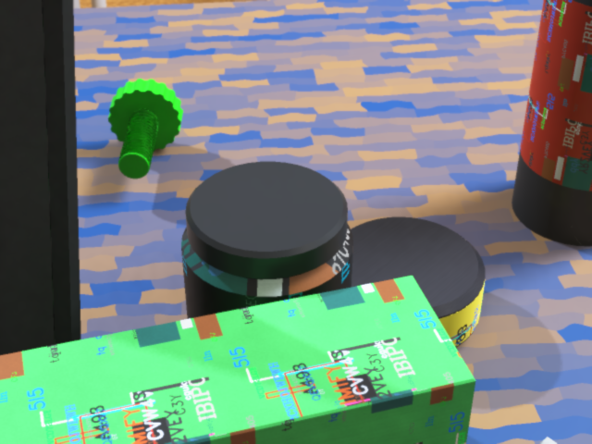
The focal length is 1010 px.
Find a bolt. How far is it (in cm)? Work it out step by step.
Pixel: (143, 123)
Opposite edges: (115, 133), (182, 119)
Apparent span = √((182 - 115)² + (133 - 119)²) = 68 px
Real span ≈ 4.7 cm
Distance = focal length × real span / apparent span = 1010 × 4.7 / 68 = 69.8 cm
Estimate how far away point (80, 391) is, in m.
0.37
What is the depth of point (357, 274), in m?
0.53
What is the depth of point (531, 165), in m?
0.59
